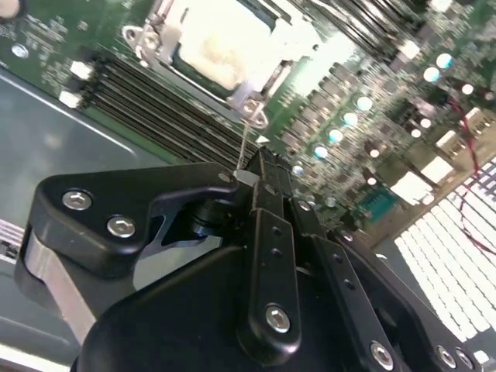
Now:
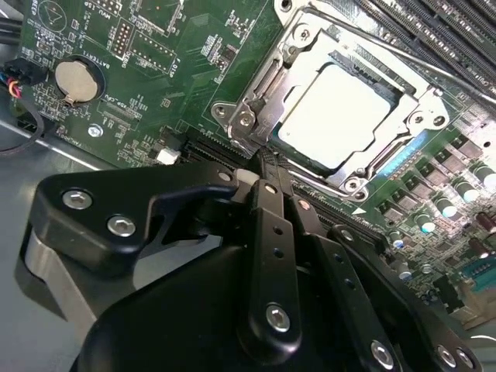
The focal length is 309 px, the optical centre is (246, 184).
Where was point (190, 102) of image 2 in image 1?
[104, 26]
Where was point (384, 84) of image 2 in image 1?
[263, 9]
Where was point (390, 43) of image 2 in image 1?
out of view
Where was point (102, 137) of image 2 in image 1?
[27, 58]
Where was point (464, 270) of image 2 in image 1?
[363, 204]
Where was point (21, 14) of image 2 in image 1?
out of view
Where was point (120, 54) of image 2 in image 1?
out of view
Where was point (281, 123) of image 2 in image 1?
[181, 44]
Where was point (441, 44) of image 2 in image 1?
out of view
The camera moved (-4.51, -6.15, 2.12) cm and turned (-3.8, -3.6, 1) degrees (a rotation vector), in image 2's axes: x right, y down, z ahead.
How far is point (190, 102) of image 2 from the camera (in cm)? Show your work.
Same point in image 1: (104, 26)
Lens distortion: small
Corrected for the turn = (104, 26) rotated by (3.8, 3.6, -1) degrees = (119, 6)
Parallax in y = 6 − 102 = -96 px
Pixels from centre = 6 − 184 = -178 px
Depth = (focal length × move down − pixels from centre × move ahead) ÷ parallax = (309 × (-6.15) − (-178) × 2.12) ÷ (-96) = (-1900.35 − (-377.36)) ÷ (-96) = -1522.99 ÷ (-96) = 15.9 cm
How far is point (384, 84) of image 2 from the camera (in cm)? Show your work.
Same point in image 1: (263, 9)
Lens distortion: small
Corrected for the turn = (263, 9) rotated by (3.8, 3.6, -1) degrees = (280, -21)
Parallax in y = -21 − 84 = -105 px
Pixels from centre = -21 − 184 = -205 px
Depth = (focal length × move down − pixels from centre × move ahead) ÷ parallax = (309 × (-6.15) − (-205) × 2.12) ÷ (-105) = (-1900.35 − (-434.6)) ÷ (-105) = -1465.75 ÷ (-105) = 14.0 cm
